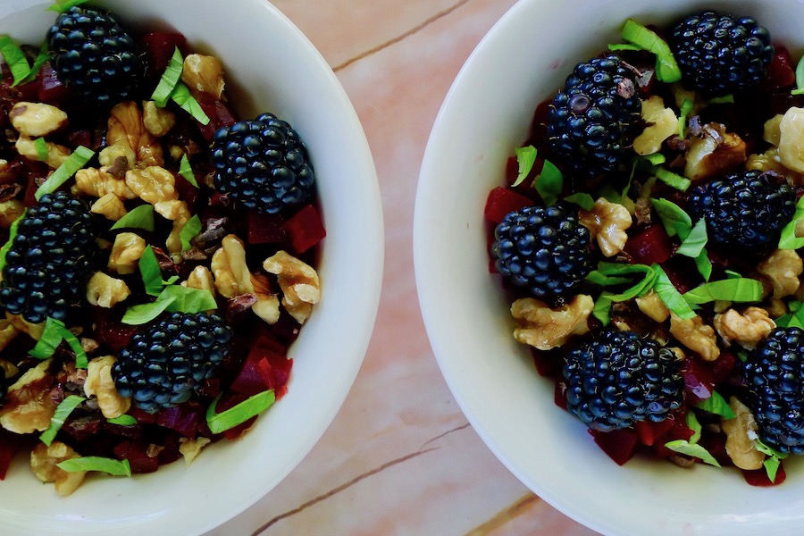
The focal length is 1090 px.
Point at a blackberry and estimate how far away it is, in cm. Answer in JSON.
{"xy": [594, 116], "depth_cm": 22.7}
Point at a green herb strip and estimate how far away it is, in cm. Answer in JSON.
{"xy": [238, 411], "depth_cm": 24.1}
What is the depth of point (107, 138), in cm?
24.3
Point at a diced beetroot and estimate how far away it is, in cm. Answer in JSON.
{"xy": [504, 204], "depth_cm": 24.6}
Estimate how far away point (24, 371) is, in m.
0.245
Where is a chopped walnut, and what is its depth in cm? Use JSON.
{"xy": [550, 321], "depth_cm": 24.0}
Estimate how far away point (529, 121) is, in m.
0.253
